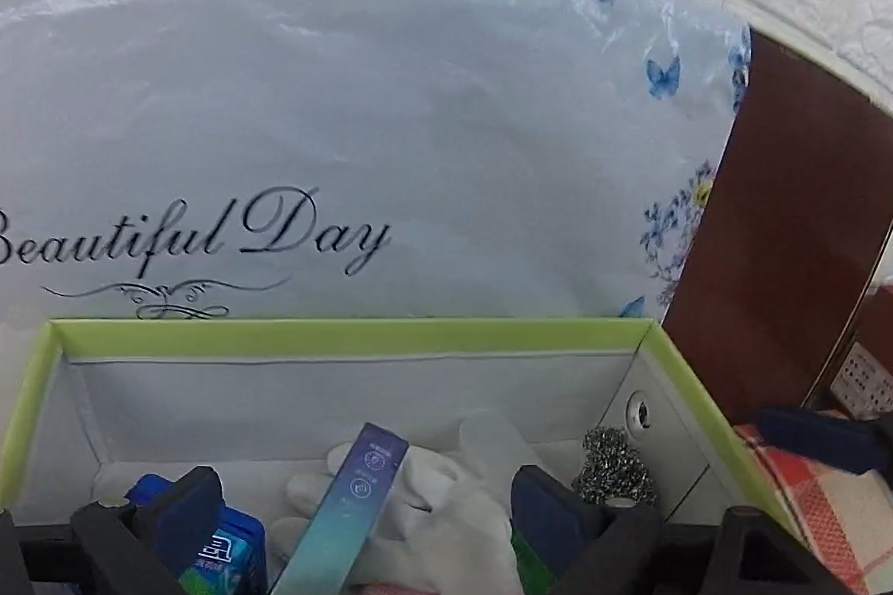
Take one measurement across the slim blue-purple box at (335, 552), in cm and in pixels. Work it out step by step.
Actual size ~ 2.1 cm
Edge pixels: (303, 535), (355, 563)
Size in pixels = sqrt((355 - 303)**2 + (563 - 535)**2) = 59 px
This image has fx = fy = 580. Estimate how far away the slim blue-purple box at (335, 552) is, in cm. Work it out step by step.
Depth = focal length * actual size / size in pixels = 580 * 2.1 / 59 = 20.6 cm
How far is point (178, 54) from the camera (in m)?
0.161
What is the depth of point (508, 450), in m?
0.274
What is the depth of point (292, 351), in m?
0.235
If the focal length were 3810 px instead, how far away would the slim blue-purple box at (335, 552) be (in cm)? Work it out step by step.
Depth = focal length * actual size / size in pixels = 3810 * 2.1 / 59 = 135.6 cm
